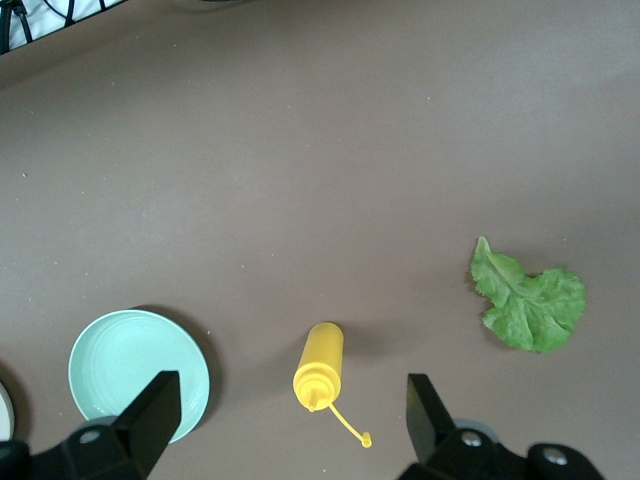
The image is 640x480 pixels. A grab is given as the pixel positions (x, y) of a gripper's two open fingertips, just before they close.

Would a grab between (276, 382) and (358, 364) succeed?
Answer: Yes

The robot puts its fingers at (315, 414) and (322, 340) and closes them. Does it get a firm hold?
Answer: Yes

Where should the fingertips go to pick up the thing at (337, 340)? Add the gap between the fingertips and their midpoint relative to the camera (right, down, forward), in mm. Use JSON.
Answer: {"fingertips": [[286, 371], [350, 384]], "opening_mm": 67, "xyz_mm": [-5, 140, 395]}

